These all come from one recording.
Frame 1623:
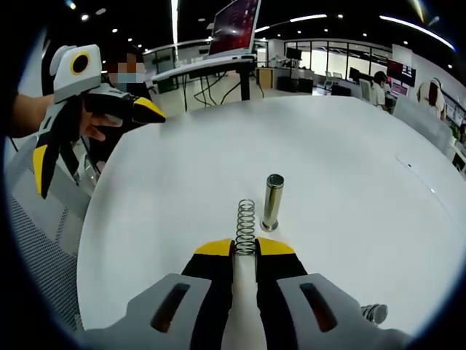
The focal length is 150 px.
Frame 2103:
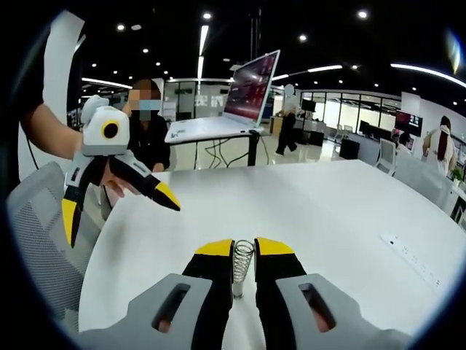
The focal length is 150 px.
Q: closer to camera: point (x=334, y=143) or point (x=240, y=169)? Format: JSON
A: {"result": "point (x=240, y=169)"}
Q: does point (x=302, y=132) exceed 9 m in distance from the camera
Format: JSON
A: {"result": false}
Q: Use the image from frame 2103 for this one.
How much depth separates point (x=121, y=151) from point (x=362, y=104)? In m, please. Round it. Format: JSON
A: {"result_m": 3.55}
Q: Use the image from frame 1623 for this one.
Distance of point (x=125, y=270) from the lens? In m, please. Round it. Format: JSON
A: {"result_m": 0.09}
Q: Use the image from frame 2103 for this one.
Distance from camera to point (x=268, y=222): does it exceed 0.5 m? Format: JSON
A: {"result": false}
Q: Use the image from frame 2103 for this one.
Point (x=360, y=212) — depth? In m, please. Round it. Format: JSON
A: {"result_m": 0.31}
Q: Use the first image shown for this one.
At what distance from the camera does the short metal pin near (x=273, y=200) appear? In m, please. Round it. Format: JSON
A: {"result_m": 0.11}
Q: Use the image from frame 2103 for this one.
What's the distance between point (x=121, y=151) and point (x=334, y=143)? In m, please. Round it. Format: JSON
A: {"result_m": 5.78}
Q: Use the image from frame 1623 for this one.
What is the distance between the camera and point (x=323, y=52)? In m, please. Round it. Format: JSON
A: {"result_m": 3.62}
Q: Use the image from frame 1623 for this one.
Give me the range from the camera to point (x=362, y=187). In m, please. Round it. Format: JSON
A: {"result_m": 0.16}
